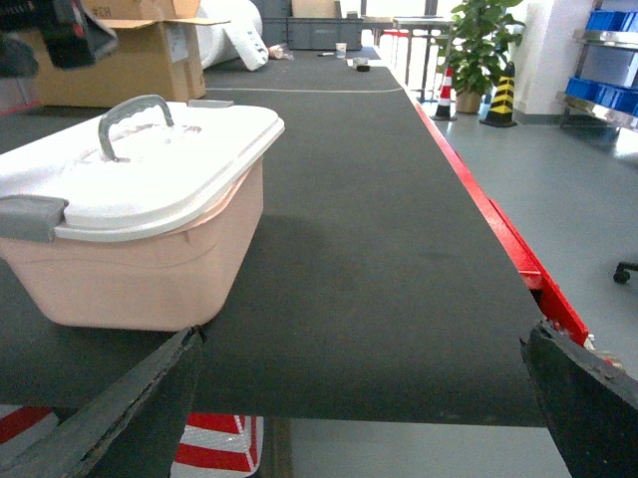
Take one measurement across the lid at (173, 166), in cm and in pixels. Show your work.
Physical size ≈ 22.3 cm
Edges: (38, 195), (268, 147)
Size in the image = √((268 − 38)² + (195 − 147)²) = 235 px
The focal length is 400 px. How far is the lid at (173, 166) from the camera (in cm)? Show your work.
Depth = focal length × physical size ÷ size in the image = 400 × 22.3 ÷ 235 = 38.0 cm
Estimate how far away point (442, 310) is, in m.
0.452
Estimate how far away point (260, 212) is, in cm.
59.7
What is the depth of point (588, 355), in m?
0.081
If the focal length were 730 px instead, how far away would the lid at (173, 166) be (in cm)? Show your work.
Depth = focal length × physical size ÷ size in the image = 730 × 22.3 ÷ 235 = 69.3 cm
